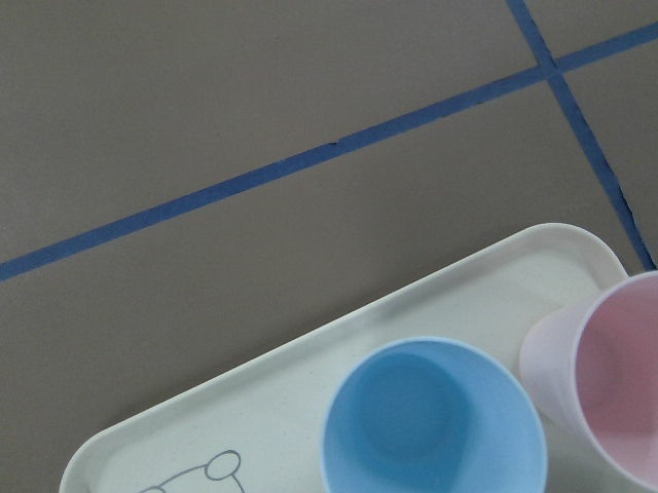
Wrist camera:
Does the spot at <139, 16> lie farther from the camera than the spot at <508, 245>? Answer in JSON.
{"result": true}
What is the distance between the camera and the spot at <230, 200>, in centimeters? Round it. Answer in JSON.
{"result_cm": 27}
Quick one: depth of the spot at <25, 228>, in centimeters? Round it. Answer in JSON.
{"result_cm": 27}
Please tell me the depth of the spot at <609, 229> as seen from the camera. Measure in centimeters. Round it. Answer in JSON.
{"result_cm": 26}
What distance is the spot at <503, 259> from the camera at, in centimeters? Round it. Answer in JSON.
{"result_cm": 26}
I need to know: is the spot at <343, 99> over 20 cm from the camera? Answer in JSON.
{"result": true}
